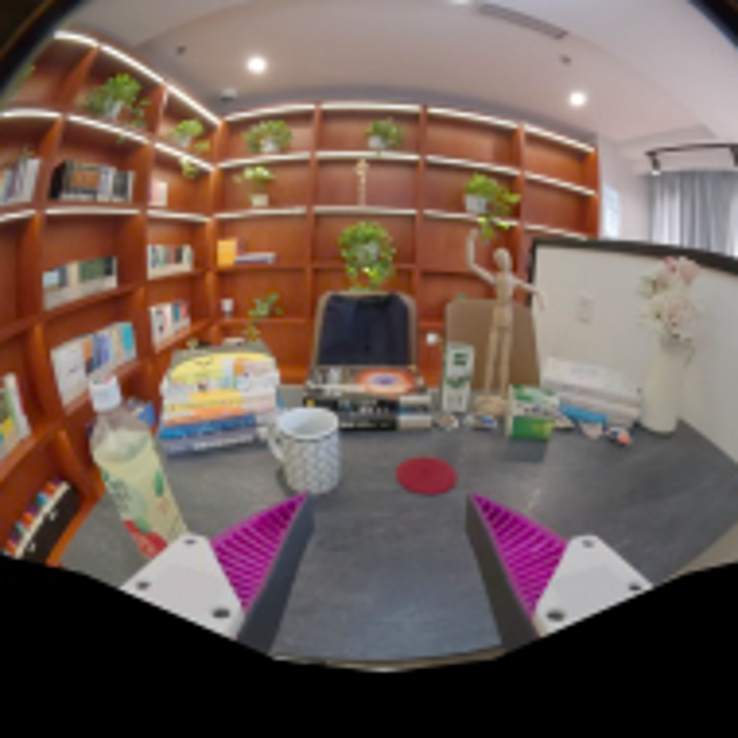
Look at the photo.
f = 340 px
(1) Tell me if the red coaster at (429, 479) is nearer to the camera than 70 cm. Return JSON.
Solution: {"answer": true}
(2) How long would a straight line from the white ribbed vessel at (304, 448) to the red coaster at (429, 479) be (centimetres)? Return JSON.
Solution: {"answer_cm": 18.5}
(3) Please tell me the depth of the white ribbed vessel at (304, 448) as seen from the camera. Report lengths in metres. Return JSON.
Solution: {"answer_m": 0.404}
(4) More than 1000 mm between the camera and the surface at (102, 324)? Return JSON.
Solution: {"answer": true}
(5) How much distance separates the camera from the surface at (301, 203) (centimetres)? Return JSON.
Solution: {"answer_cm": 238.5}
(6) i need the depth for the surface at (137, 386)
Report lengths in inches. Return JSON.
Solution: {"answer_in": 71.7}
